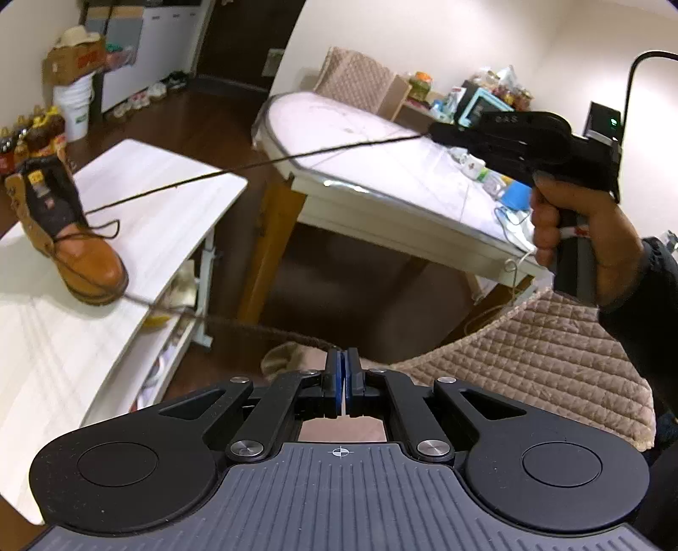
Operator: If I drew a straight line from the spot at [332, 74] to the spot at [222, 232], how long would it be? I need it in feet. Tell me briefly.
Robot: Around 3.7 feet, point to point.
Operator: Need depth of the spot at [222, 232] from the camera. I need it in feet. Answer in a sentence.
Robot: It's 5.1 feet away.
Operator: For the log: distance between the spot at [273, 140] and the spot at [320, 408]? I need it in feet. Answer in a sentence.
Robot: I get 2.6 feet.
